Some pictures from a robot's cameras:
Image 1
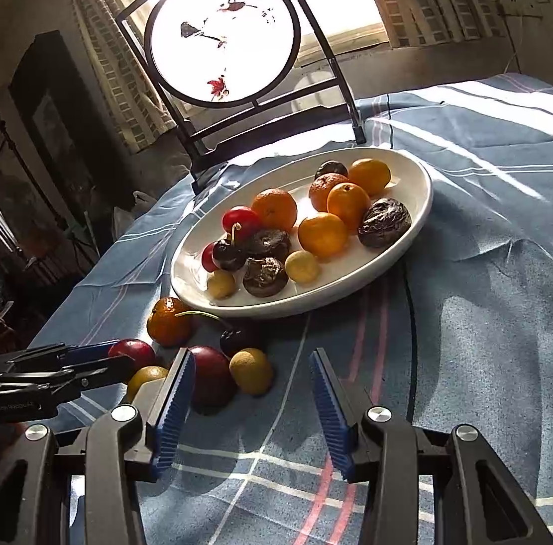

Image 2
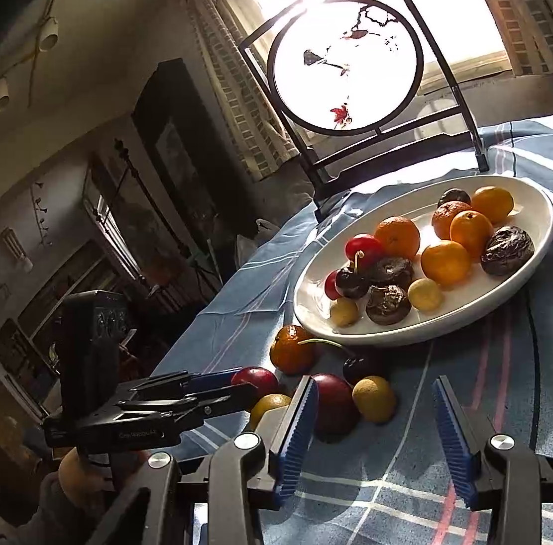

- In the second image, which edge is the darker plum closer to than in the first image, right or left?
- right
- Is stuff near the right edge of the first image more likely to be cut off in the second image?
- yes
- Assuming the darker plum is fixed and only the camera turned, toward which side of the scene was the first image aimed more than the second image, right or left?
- right
